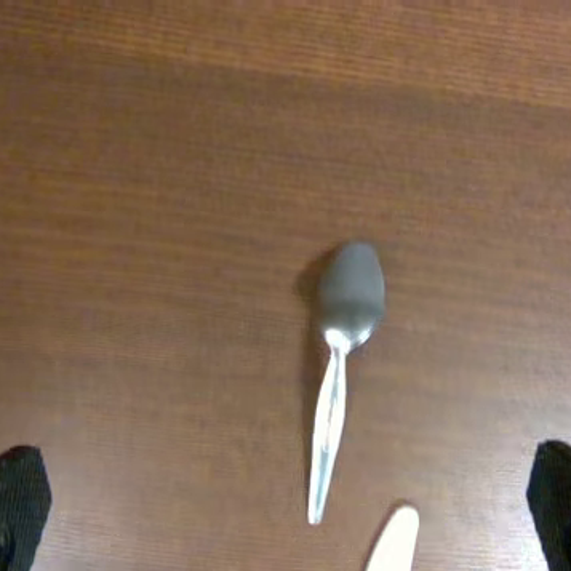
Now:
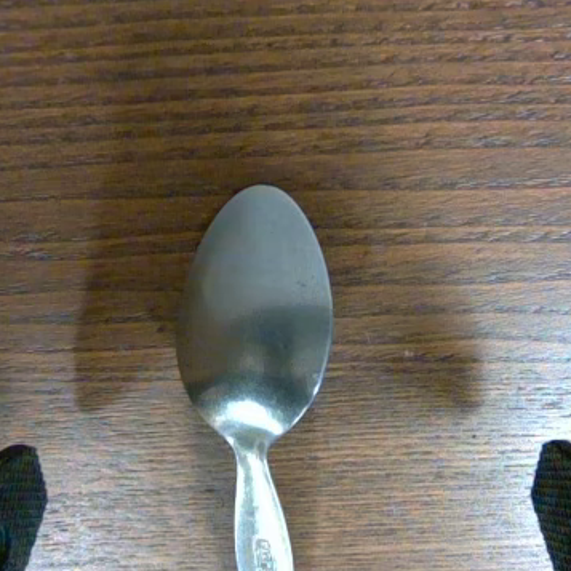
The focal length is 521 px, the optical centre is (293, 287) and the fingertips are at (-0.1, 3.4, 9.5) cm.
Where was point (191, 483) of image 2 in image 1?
[294, 376]
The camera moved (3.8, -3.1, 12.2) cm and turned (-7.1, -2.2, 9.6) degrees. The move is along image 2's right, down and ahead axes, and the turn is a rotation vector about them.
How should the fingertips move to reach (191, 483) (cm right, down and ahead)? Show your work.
Same point in image 1: (294, 376)
Lens distortion: small
With the camera's turn undone = (294, 376) rotated by (7.1, 2.2, -9.6) degrees = (323, 308)
Parallax in y = 308 − 483 = -175 px
Pixels from centre = 308 − 287 = 21 px
Depth = (focal length × move down − pixels from centre × move ahead) ÷ parallax = (521 × (-3.1) − 21 × 12.2) ÷ (-175) = (-1615.1 − 256.2) ÷ (-175) = -1871.3 ÷ (-175) = 10.7 cm
Right of the camera = (x − centre x) × depth ÷ focal length = (191 − 293) × 10.7 ÷ 521 = -2.1 cm
Down from the camera = (y − centre y) × depth ÷ focal length = (483 − 287) × 10.7 ÷ 521 = 4.0 cm
Offset = (right, down, depth) − fingertips = (-2.1, 4.0, 10.7) − (-0.1, 3.4, 9.5) = (-2.0, 0.6, 1.2) cm
Is that point where the fingertips would close? maybe
